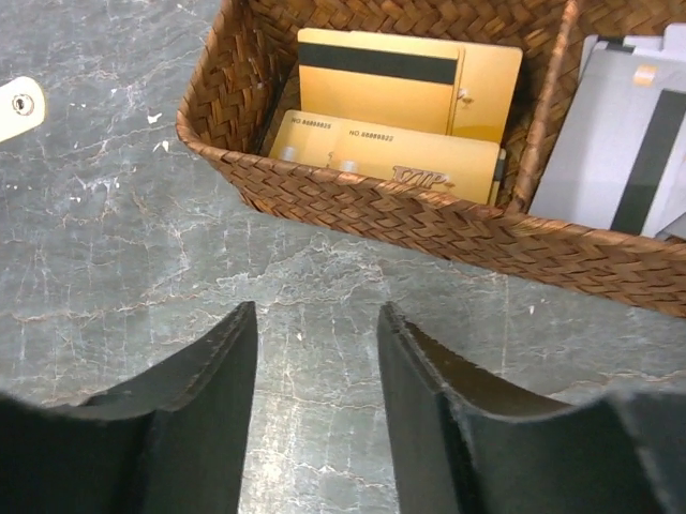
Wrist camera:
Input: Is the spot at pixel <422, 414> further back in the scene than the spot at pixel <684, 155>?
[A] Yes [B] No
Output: [B] No
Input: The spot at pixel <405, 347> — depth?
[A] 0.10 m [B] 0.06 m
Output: [A] 0.10 m
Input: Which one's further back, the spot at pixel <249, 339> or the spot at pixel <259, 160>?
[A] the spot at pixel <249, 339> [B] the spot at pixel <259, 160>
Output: [B] the spot at pixel <259, 160>
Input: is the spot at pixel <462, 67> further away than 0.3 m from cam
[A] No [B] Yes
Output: [A] No
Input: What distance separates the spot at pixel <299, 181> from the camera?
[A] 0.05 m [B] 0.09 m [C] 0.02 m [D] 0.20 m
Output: [D] 0.20 m
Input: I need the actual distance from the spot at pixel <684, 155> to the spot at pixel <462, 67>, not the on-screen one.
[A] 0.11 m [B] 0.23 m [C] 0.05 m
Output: [A] 0.11 m
